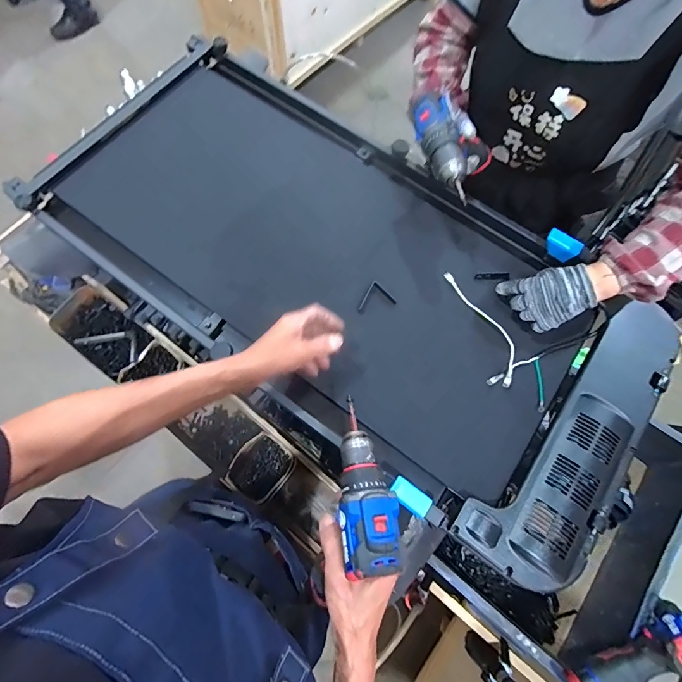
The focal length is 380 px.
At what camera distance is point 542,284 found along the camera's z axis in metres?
0.552

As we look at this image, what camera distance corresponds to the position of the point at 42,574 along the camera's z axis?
255 mm

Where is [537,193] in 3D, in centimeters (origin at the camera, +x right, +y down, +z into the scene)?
(37.6, -28.4, 71.8)

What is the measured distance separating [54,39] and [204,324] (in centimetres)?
228.9

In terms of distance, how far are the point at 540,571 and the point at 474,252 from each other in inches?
18.41

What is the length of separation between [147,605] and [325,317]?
1.150 feet

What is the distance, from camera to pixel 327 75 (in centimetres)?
189.4

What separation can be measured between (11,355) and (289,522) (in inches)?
55.97

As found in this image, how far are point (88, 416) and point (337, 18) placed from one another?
2138mm

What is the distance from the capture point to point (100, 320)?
892mm

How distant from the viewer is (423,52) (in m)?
0.652

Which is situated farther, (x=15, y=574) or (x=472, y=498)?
(x=472, y=498)

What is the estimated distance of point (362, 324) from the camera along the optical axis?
610 mm

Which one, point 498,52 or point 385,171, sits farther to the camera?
point 385,171

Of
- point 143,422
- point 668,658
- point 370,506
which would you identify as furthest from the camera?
point 668,658

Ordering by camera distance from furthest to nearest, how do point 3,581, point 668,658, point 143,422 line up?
point 668,658 > point 143,422 > point 3,581

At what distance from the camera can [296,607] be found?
0.471 meters

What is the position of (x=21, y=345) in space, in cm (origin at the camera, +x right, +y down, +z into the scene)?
(-126.7, 1.2, 152.5)

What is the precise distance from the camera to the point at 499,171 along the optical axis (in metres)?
0.692

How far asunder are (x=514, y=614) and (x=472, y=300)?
0.613 m

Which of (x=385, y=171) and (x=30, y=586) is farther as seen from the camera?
(x=385, y=171)

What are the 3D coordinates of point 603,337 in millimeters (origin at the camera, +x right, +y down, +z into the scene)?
(410, -7, 596)

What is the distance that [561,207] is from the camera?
2.480 feet
